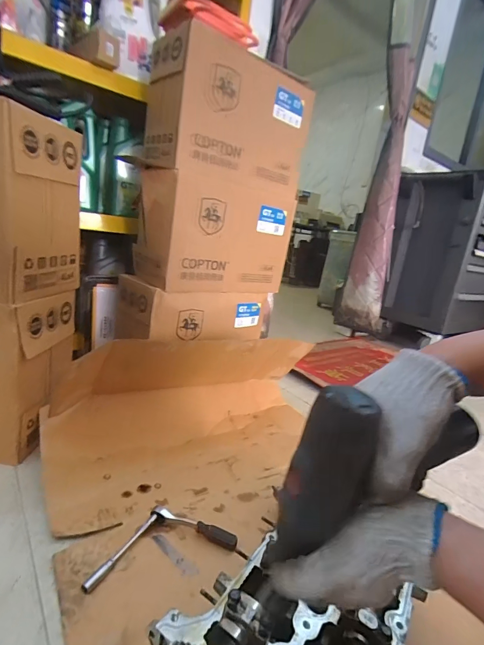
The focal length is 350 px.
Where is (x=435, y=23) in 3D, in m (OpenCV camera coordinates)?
(1.117, -1.724, 2.014)

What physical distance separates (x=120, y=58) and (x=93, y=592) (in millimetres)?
1301

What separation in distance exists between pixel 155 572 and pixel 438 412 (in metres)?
0.470

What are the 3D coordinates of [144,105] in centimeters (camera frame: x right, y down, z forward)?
(-29.1, -64.9, 104.4)

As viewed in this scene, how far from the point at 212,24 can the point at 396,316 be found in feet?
5.914

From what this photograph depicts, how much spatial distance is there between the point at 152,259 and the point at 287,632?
2.865ft

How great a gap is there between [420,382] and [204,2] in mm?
950

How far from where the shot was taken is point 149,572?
1.657 feet

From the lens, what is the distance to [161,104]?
101.8 cm

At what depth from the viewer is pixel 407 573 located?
0.800 ft

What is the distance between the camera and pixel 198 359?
32.35 inches

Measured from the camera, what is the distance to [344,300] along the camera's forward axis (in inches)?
80.68

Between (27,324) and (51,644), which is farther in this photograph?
(27,324)

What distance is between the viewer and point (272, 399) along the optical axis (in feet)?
3.507

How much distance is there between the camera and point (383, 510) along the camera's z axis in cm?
25.9

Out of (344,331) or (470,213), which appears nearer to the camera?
(470,213)

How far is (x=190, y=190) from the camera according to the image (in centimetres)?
92.4

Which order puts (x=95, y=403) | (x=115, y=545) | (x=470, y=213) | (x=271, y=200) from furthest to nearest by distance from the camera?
1. (x=470, y=213)
2. (x=271, y=200)
3. (x=95, y=403)
4. (x=115, y=545)

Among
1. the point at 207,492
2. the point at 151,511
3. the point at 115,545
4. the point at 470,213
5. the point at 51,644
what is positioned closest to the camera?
the point at 51,644

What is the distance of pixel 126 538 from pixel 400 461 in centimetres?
49.8

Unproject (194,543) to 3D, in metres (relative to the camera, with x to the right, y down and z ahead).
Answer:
(-0.077, 0.360, 0.571)

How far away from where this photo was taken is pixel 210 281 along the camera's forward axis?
3.523ft
